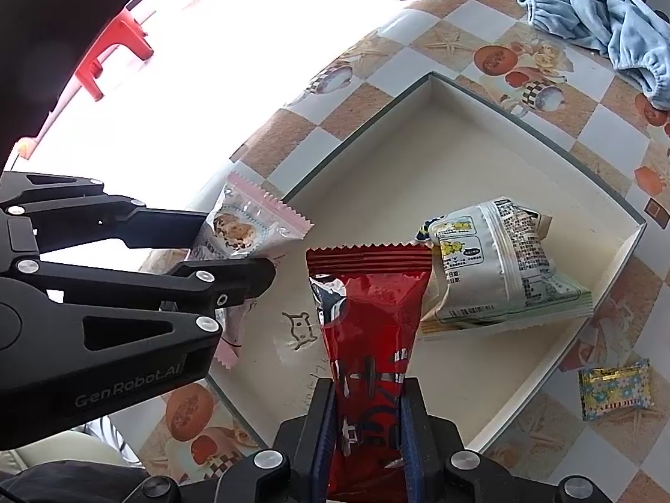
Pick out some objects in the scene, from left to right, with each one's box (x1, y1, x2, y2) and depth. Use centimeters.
red plastic stool: [74, 8, 154, 101], 111.9 cm
white snack bag: [417, 197, 593, 337], 18.7 cm

